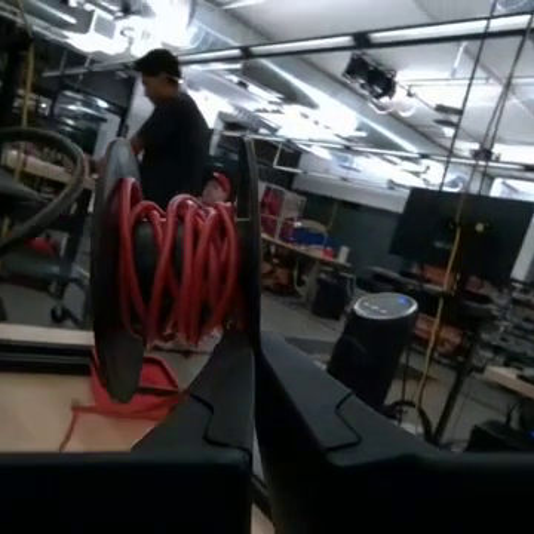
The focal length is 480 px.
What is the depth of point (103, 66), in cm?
513.4
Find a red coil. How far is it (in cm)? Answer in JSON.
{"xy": [199, 289], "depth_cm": 11.2}
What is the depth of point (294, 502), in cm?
7.1
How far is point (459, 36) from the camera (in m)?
2.654
